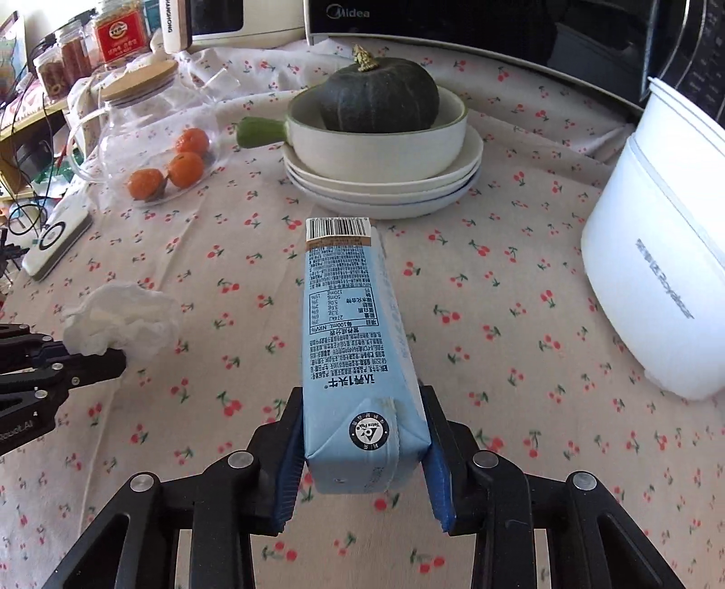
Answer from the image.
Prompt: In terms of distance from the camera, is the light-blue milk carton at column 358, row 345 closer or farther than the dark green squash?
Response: closer

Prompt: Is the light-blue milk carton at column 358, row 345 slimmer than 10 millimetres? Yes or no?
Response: no

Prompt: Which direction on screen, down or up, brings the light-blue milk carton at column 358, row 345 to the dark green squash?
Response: up

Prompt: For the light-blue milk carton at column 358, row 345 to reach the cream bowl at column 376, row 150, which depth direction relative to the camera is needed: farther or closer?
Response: farther

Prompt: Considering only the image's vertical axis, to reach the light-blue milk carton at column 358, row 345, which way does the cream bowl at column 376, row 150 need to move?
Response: down

